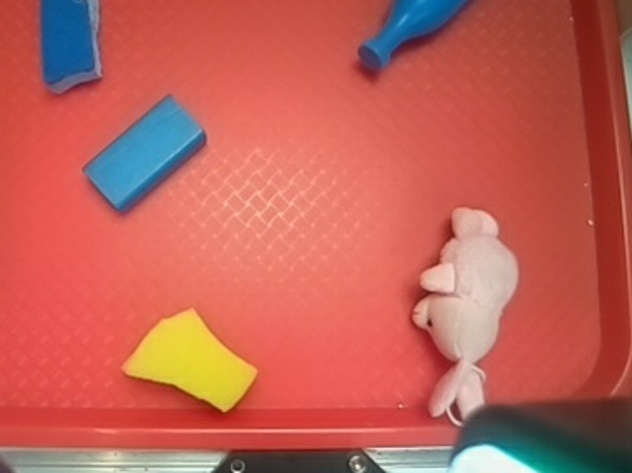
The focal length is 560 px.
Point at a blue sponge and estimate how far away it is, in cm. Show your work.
Pixel: (68, 26)
Endpoints: (42, 25), (99, 24)
Apparent span = sqrt((99 - 42)**2 + (25 - 24)**2) = 57 px
True span ~ 3.1 cm
Distance from the camera = focal length * true span / apparent span = 560 * 3.1 / 57 = 30.5 cm
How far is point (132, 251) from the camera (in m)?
0.292
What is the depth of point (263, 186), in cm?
29.7
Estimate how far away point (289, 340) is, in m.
0.290
